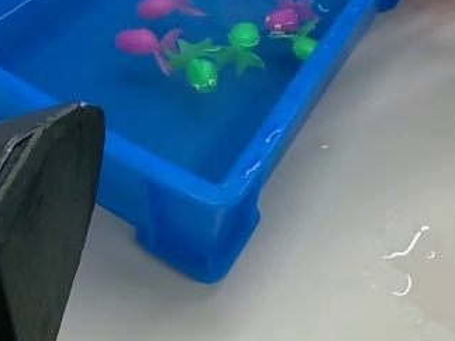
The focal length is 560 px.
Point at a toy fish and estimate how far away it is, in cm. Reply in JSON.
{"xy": [242, 35], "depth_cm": 32.6}
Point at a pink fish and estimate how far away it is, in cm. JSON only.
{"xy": [137, 42], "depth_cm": 30.3}
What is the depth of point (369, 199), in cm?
29.7
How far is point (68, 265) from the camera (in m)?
0.080
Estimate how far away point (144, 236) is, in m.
0.253
